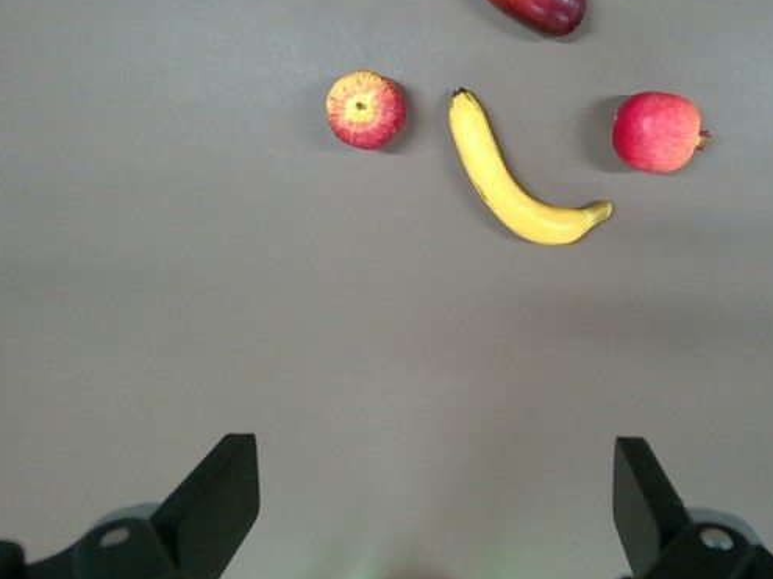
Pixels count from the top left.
[request] the move from the red apple located at (366, 106) to the curved yellow banana located at (539, 223) in camera left/right, up/down, forward/back? A rough figure will do.
[reply] 16 cm right, 10 cm down and 4 cm forward
[request] Is the red apple thinner than 10 cm in width? Reply YES or NO.
[reply] YES
